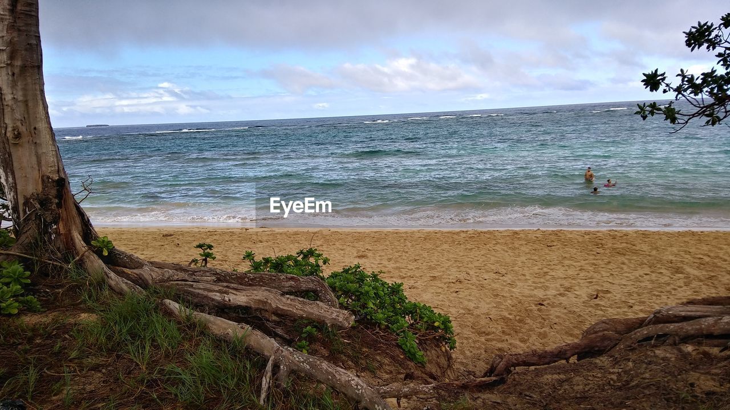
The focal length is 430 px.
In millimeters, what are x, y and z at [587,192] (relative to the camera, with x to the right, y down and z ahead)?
(8685, -502, 16625)

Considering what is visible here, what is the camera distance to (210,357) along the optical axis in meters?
2.77

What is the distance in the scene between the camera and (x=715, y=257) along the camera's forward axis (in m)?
8.64

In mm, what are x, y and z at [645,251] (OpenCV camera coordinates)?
(6036, 1001, 9156)

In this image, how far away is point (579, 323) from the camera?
245 inches

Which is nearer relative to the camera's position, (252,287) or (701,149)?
(252,287)

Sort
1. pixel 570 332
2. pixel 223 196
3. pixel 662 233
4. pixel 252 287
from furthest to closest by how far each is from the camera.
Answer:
pixel 223 196 > pixel 662 233 > pixel 570 332 > pixel 252 287

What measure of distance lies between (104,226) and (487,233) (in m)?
11.5

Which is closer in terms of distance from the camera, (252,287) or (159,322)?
(159,322)

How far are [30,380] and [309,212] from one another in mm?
12978

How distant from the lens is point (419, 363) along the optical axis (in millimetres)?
4074

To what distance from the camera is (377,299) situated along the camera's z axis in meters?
4.35

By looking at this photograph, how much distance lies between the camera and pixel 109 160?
1420 inches

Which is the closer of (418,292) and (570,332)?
(570,332)

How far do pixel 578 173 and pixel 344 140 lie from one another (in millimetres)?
32529

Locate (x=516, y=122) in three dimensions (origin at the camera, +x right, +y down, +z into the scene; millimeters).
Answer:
(24214, -13178, 68000)

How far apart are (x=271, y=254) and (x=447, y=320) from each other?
18.6ft

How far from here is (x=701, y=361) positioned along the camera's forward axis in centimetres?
329

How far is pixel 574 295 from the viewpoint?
7.15 m

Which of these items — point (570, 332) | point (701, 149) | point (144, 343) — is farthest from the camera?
point (701, 149)

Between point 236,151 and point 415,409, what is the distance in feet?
129

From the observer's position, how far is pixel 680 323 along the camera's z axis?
371cm

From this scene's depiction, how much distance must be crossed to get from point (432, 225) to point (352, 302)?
9.00 meters
